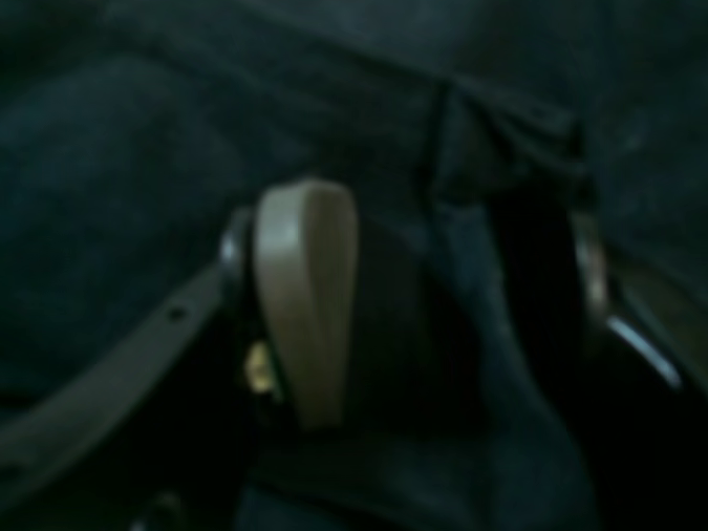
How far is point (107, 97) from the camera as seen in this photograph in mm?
135

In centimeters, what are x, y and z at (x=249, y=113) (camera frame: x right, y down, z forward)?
(-2.2, -3.2, 12.7)

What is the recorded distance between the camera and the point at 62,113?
13.6 cm

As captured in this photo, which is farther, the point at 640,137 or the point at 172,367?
the point at 640,137

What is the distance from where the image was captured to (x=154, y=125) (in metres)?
0.13

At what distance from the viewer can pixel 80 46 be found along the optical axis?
13.9 cm

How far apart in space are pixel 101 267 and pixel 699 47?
13.1cm

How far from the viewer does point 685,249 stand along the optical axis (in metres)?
0.10

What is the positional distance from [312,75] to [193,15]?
0.03 meters

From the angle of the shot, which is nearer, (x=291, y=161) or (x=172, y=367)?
(x=172, y=367)

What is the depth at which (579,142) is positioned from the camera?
109 millimetres

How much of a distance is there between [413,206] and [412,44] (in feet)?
0.11

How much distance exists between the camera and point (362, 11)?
0.13m

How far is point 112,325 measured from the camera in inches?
5.10

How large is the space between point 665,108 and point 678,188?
17 millimetres

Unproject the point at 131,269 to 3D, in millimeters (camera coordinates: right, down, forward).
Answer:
(-46, 1, 130)

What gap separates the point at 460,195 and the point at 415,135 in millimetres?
16

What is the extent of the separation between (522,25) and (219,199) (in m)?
0.07

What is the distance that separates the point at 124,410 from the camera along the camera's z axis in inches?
2.65

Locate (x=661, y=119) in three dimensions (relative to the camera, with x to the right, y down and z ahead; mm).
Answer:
(60, -29, 106)

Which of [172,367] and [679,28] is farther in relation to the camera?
[679,28]
